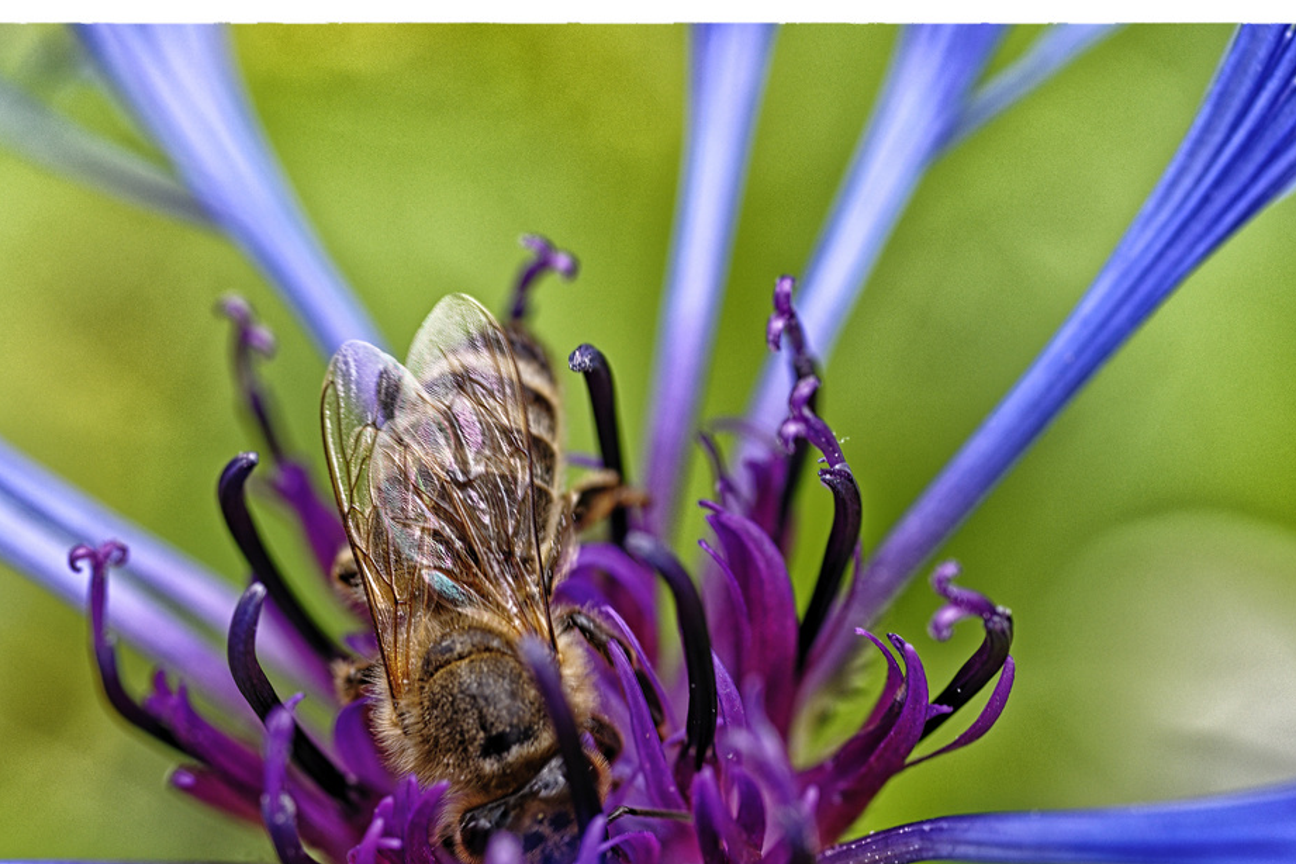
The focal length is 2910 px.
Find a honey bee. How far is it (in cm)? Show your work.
Location: (466, 572)
Edge pixels: (439, 303), (531, 860)
Size in the image = sqrt((531 - 439)**2 + (860 - 303)**2) = 565 px
Physical size ~ 1.2 cm
Distance from the camera = focal length * physical size / size in the image = 2910 * 1.2 / 565 = 6.2 cm
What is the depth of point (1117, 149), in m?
0.073
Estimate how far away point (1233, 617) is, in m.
0.080
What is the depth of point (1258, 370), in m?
0.078
